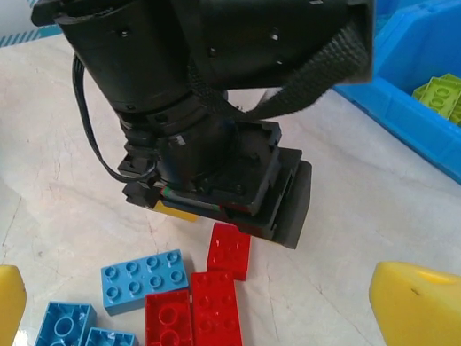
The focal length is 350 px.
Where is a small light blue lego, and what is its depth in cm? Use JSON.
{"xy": [107, 345], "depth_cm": 23.5}
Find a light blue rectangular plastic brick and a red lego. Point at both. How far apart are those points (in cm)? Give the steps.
Light blue rectangular plastic brick: at (158, 273), depth ≈ 26.5 cm
Red lego: at (215, 311), depth ≈ 24.3 cm
Offset across the image ≈ 4.7 cm
Depth offset = 26.5 - 24.3 = 2.2 cm
Distance = sqrt(offset across the image^2 + depth offset^2) = sqrt(4.7^2 + 2.2^2) = 5.2 cm
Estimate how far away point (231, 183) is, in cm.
18.4
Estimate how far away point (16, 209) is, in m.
0.337
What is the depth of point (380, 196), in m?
0.326
